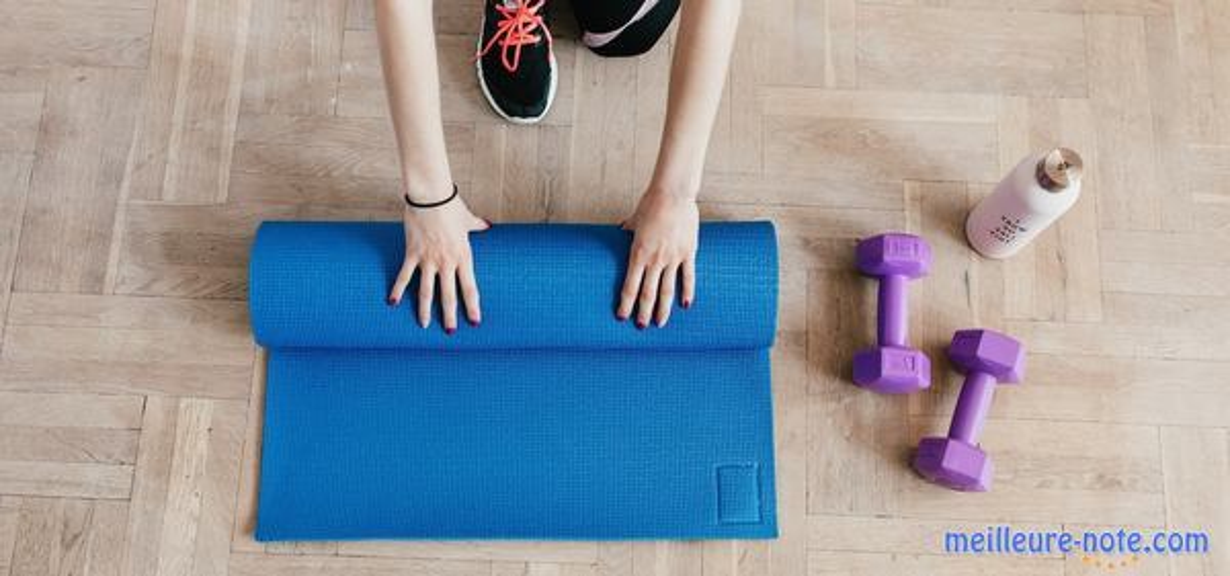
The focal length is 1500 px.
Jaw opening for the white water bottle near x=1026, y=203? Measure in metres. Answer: Roughly 0.07 metres
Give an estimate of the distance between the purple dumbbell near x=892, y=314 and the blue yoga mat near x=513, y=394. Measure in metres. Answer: Roughly 0.47 metres
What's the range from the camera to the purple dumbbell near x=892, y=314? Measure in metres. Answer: Roughly 1.81 metres
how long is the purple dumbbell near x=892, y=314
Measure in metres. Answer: Roughly 0.19 metres
